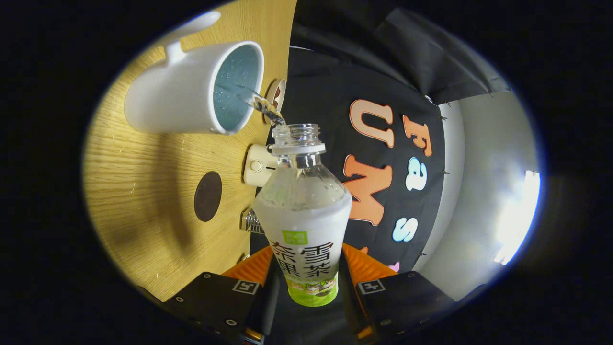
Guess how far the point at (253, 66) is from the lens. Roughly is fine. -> 8 centimeters.
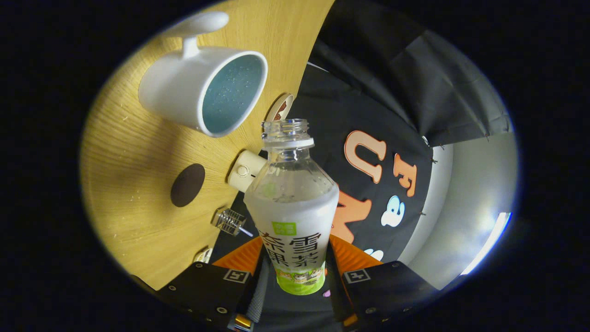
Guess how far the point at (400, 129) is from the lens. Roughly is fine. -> 96 centimeters.
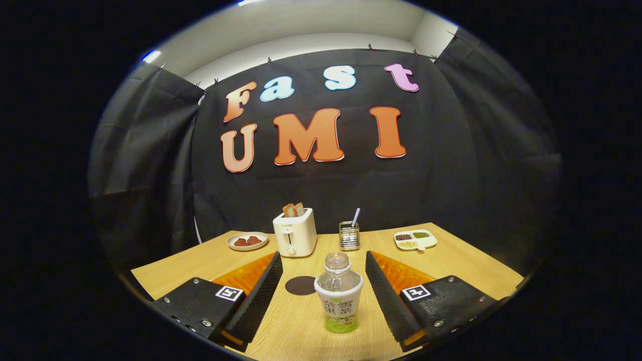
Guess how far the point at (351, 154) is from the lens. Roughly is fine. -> 72 centimeters.
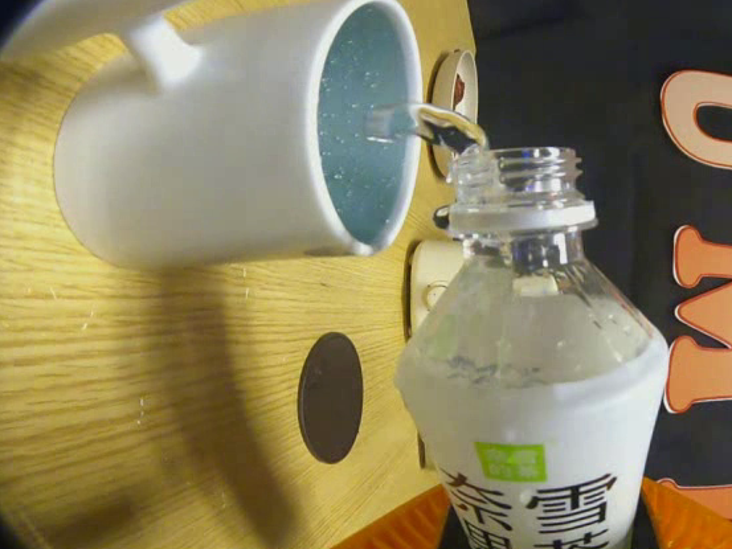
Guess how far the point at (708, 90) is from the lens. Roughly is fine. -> 59 centimeters.
